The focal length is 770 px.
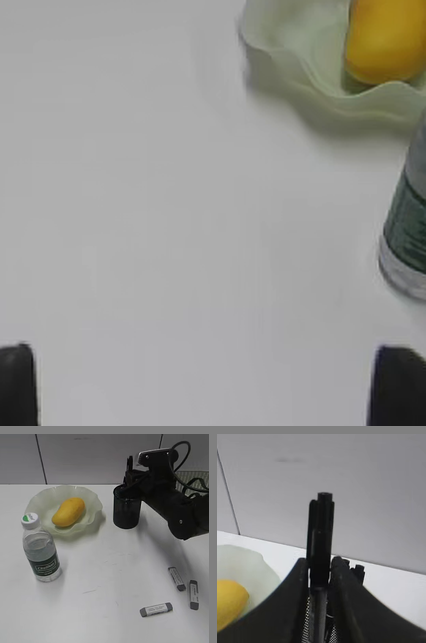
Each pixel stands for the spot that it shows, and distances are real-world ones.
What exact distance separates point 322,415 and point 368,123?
222mm

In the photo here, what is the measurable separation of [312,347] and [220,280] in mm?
64

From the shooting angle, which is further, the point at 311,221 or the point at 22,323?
the point at 311,221

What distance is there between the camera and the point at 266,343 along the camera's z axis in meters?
0.411

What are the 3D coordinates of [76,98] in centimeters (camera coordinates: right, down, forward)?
(-9.5, -7.9, 53.3)

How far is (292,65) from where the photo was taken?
0.518 metres

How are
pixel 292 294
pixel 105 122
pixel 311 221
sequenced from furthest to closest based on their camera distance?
1. pixel 105 122
2. pixel 311 221
3. pixel 292 294

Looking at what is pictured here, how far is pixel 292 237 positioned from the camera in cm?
46.0

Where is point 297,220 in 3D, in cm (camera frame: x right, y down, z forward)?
(5.1, 0.4, 47.0)

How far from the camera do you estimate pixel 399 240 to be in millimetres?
413

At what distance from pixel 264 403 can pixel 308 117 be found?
219 mm

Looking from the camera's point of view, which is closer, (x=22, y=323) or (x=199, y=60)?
(x=22, y=323)

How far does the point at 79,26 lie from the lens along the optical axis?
59.1 centimetres

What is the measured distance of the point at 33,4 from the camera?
0.607m

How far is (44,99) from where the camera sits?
530mm

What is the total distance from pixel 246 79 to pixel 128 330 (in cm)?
22.7

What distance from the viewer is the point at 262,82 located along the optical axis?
1.823 ft

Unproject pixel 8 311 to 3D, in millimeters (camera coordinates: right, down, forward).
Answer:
(-110, 53, 415)

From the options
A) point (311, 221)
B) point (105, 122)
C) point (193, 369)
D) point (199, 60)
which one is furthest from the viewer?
point (199, 60)

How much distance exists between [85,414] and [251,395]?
0.082 meters

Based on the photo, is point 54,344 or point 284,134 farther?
point 284,134

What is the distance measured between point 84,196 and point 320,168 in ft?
0.499

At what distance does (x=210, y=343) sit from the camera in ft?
1.342
